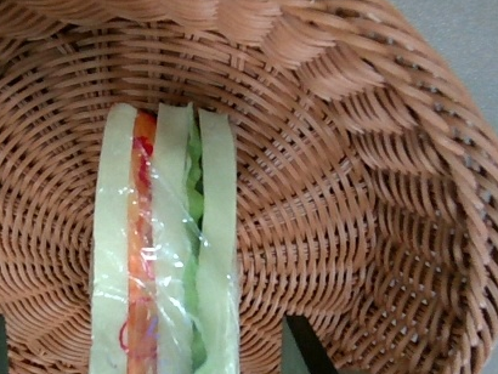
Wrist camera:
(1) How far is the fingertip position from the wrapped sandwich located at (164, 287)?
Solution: Distance from the claw tips to the wrapped sandwich located at (164, 287) is estimated at 15 mm.
